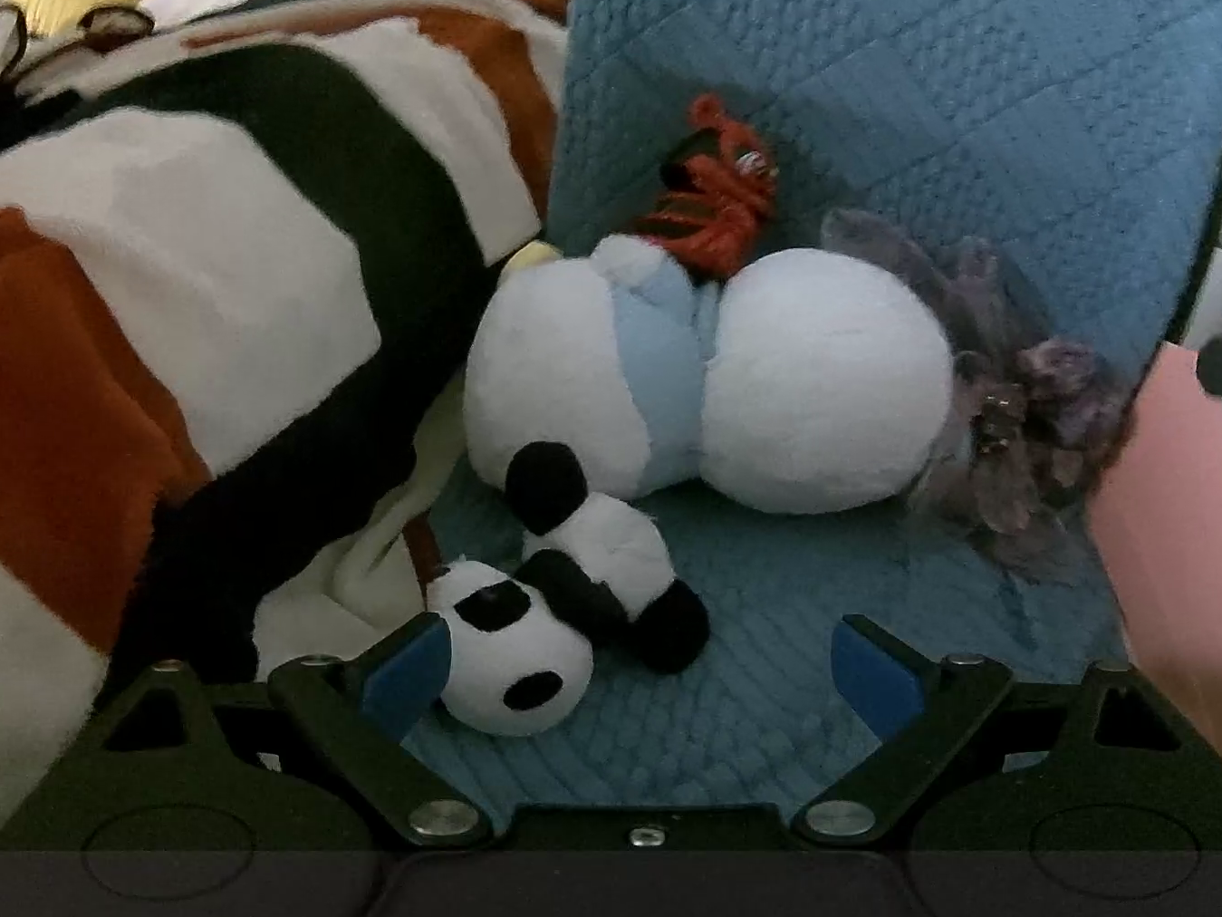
Please report the distance between the lens and the small black-and-white panda plush at (595,555). I need it in centimetres.
Answer: 24.7cm
Measure the straight-line distance from the backrest at (1023,68) to the white-and-blue plush at (796,387). I need it in centimetres.
Answer: 21.8cm
Along its longest axis, how long is the small black-and-white panda plush at (595,555)? I need it in centimetres.
Answer: 10.0cm
What is the depth value of the white-and-blue plush at (796,387)? I need it in centimetres.
Answer: 27.4cm
